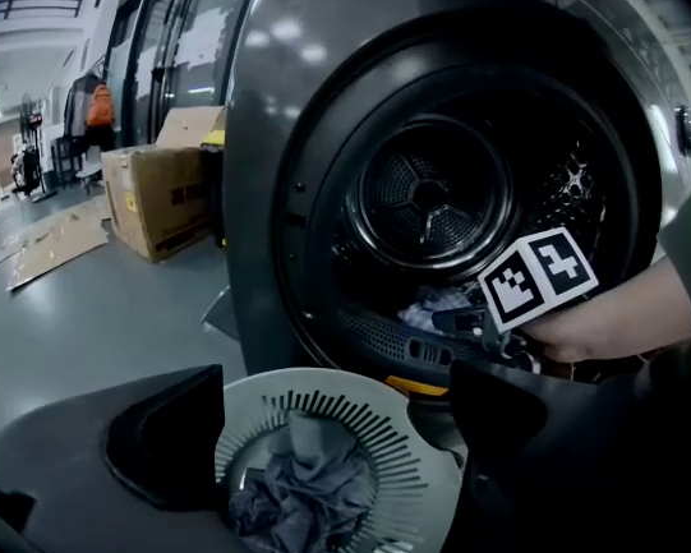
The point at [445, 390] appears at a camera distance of 258 mm.
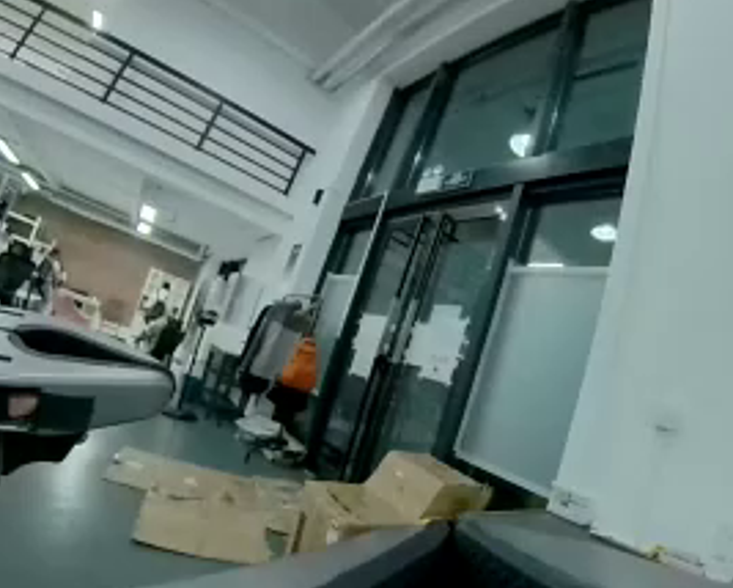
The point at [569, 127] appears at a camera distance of 2560 mm.
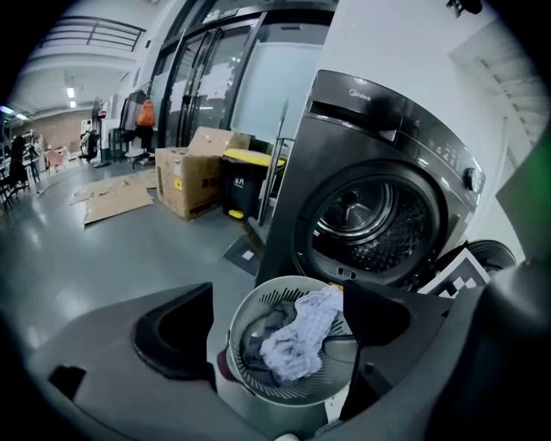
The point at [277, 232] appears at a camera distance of 375 mm.
